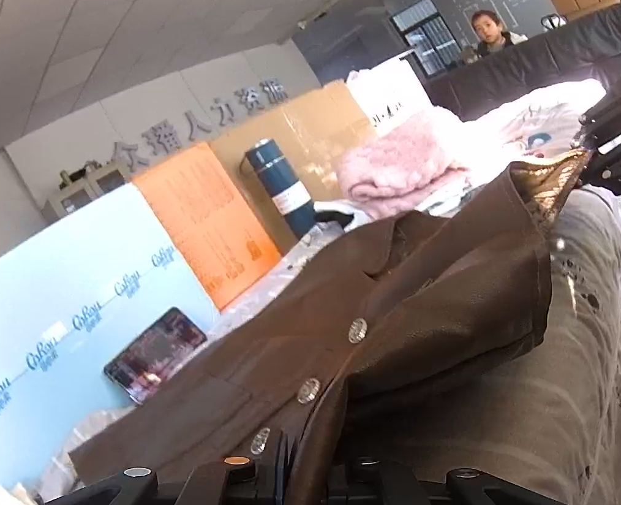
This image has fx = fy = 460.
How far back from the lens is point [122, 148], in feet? Roughly 14.5 ft.
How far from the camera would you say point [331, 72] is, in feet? I'd estimate 20.7 ft.
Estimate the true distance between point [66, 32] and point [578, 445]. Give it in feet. Around 11.7 ft, point to point.
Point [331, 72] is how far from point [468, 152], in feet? Around 20.5 ft, point to point.
